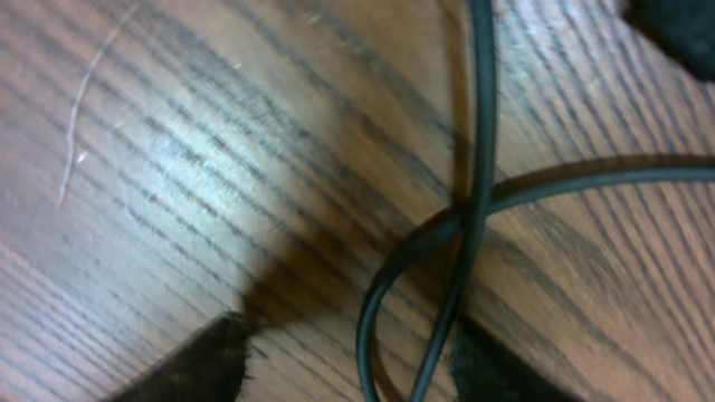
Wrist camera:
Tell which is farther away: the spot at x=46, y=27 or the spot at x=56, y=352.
the spot at x=56, y=352
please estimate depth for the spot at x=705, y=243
3.1 in
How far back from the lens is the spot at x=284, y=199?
3.3 in
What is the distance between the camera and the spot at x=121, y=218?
3.6 in
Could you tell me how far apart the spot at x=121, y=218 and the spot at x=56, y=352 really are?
2.4 in
